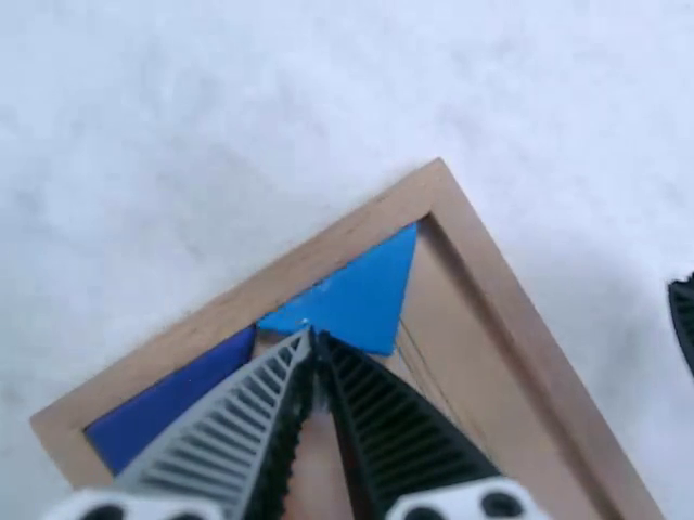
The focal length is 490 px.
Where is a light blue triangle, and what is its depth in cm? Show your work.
Location: (355, 303)
Edges: (334, 271), (386, 354)
Size in pixels = √((386 - 334)² + (354 - 271)²) = 98 px
Real size ≈ 2.6 cm
Distance = focal length × real size / size in pixels = 490 × 2.6 / 98 = 13.0 cm
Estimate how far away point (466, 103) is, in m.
0.136
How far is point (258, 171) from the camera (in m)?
0.135
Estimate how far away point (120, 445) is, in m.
0.125
